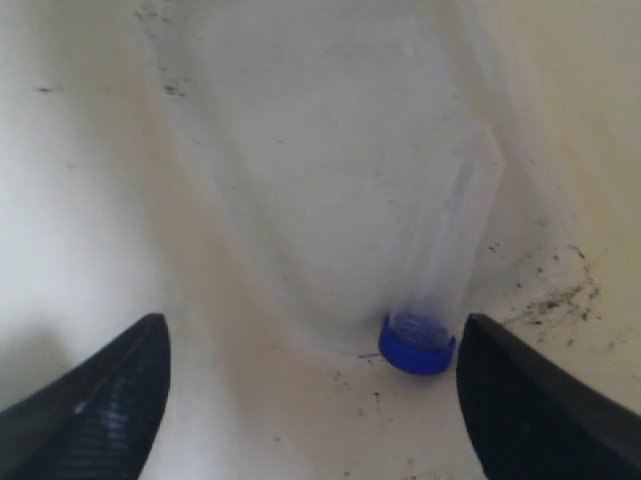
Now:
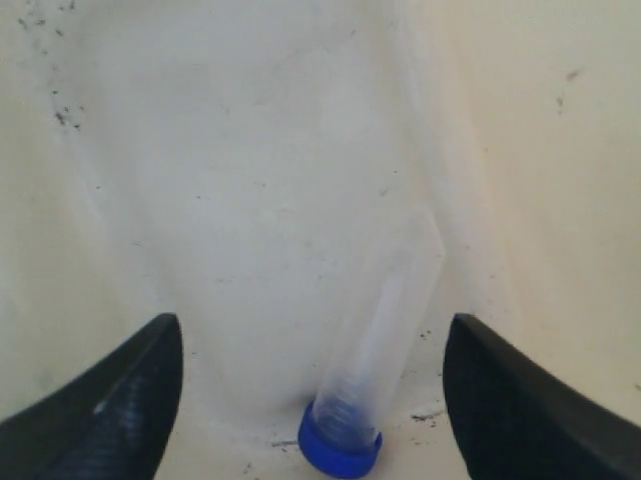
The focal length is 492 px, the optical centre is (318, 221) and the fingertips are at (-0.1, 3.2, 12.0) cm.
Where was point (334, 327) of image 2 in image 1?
[403, 246]
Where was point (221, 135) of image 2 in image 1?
[297, 86]
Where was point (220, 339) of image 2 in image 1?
[305, 265]
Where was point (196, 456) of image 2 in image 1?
[293, 365]
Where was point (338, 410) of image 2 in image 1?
[409, 321]
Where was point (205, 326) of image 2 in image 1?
[292, 255]
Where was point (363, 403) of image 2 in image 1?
[431, 312]
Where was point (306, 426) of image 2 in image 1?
[385, 333]
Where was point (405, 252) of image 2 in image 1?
[465, 168]
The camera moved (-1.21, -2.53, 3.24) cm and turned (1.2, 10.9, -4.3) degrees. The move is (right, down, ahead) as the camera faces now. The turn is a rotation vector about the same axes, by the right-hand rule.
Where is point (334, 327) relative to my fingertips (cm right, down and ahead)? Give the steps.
In image 1: (403, 246)
Lens distortion: small
With the camera's turn undone = (403, 246) rotated by (-1.2, -10.9, 4.3) degrees = (306, 259)
Shift in y = 259 − 327 = -68 px
Pixels from centre = 259 − 221 = 38 px
Depth = (focal length × move down − pixels from centre × move ahead) / shift = (492 × (-2.53) − 38 × 3.24) / (-68) = (-1244.76 − 123.12) / (-68) = -1367.88 / (-68) = 20.1 cm
Right of the camera = (x − centre x) × depth / focal length = (334 − 318) × 20.1 / 492 = 0.7 cm
Down from the camera = (y − centre y) × depth / focal length = (327 − 221) × 20.1 / 492 = 4.3 cm
From the fingertips = (right, down, depth) − fingertips = (0.7, 4.3, 20.1) − (-0.1, 3.2, 12.0) = (0.8, 1.1, 8.1) cm
Is that point where the fingertips would close? no
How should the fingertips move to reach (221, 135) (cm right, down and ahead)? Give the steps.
In image 1: (297, 86)
Lens distortion: small
With the camera's turn undone = (297, 86) rotated by (-1.2, -10.9, 4.3) degrees = (212, 89)
Shift in y = 89 − 135 = -46 px
Pixels from centre = 89 − 221 = -132 px
Depth = (focal length × move down − pixels from centre × move ahead) / shift = (492 × (-2.53) − (-132) × 3.24) / (-46) = (-1244.76 − (-427.68)) / (-46) = -817.08 / (-46) = 17.8 cm
Right of the camera = (x − centre x) × depth / focal length = (221 − 318) × 17.8 / 492 = -3.5 cm
Down from the camera = (y − centre y) × depth / focal length = (135 − 221) × 17.8 / 492 = -3.1 cm
From the fingertips = (right, down, depth) − fingertips = (-3.5, -3.1, 17.8) − (-0.1, 3.2, 12.0) = (-3.4, -6.3, 5.8) cm
Is that point where the fingertips would close? no
